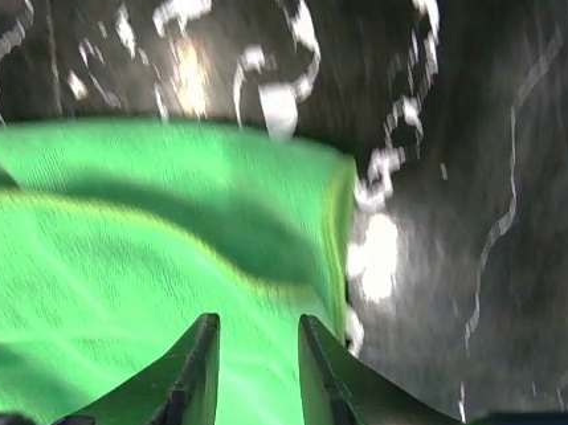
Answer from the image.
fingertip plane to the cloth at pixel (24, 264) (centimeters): 5.4
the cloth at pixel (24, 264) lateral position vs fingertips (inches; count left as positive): 3.8
